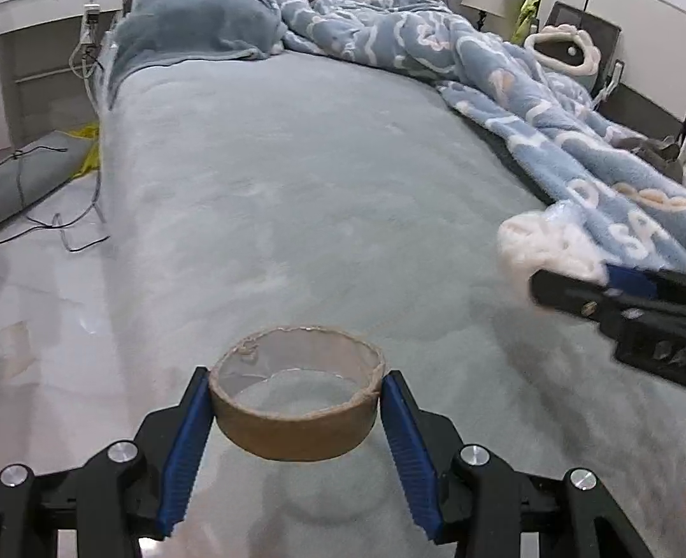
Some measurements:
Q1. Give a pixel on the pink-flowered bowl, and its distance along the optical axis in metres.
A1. This image doesn't seem to have a pink-flowered bowl in it.

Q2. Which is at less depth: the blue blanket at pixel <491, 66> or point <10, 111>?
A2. Looks like the blue blanket at pixel <491, 66>.

